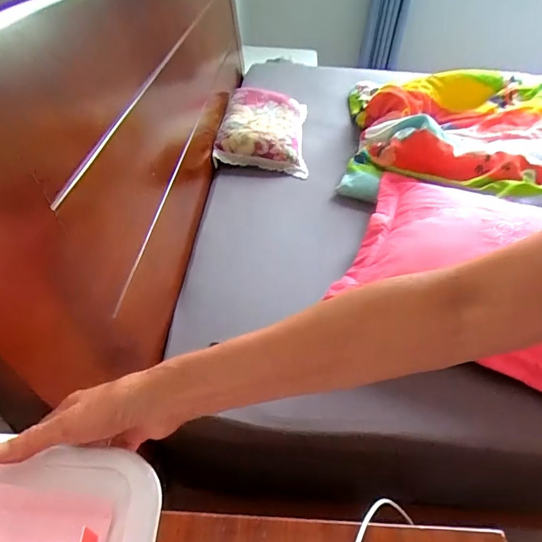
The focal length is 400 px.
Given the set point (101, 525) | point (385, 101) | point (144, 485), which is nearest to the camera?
point (101, 525)

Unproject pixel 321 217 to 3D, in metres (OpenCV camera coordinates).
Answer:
(0.112, -0.118, 0.880)

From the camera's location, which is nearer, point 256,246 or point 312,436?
point 312,436

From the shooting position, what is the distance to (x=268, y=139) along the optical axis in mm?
994

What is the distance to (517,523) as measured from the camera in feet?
2.06

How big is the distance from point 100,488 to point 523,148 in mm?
1325

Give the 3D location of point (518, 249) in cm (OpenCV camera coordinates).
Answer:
(14.5, -1.3, 23.4)

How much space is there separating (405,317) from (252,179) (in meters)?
0.77

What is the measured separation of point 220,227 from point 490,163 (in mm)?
644

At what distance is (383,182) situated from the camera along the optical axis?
3.071ft

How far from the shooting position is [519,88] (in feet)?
4.62

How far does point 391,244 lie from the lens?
680 mm

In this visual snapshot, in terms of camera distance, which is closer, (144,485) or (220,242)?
(144,485)

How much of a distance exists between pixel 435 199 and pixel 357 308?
1.969 ft

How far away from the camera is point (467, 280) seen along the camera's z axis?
9.94 inches

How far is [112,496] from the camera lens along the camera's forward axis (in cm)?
26.7

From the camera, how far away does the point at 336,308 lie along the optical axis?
0.27 m

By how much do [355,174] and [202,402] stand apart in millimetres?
768

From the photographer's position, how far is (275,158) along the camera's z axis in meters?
0.99

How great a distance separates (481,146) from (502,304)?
105.8 centimetres

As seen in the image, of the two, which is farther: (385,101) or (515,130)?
(515,130)

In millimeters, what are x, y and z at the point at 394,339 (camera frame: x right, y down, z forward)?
(81, 45, 263)

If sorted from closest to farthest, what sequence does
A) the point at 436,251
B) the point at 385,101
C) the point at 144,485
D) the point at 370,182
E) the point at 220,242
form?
the point at 144,485 → the point at 436,251 → the point at 220,242 → the point at 370,182 → the point at 385,101
